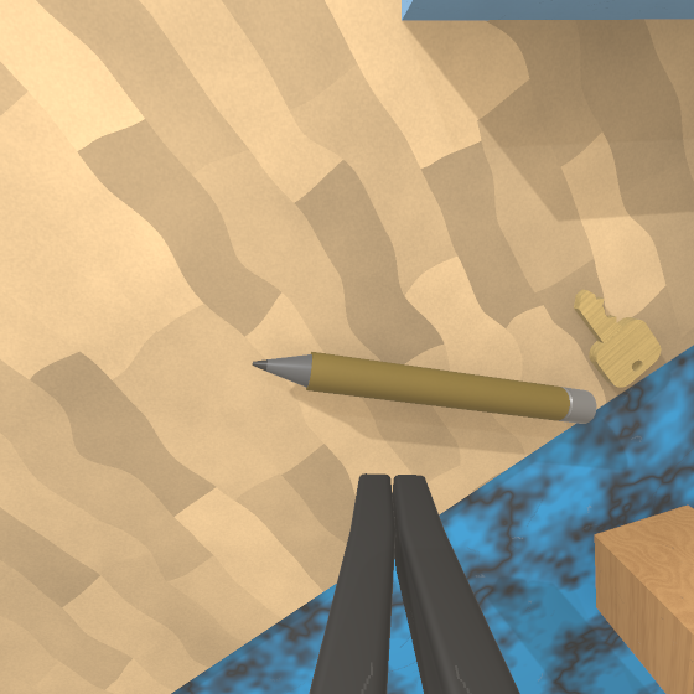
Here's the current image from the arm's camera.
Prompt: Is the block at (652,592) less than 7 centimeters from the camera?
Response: no

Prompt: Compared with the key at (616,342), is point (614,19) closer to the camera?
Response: yes

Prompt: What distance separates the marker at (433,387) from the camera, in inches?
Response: 4.5 inches

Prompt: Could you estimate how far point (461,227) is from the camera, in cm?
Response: 11.4 centimeters

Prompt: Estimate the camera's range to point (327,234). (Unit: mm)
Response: 109 millimeters

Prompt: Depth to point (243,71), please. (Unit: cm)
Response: 9.5 centimeters

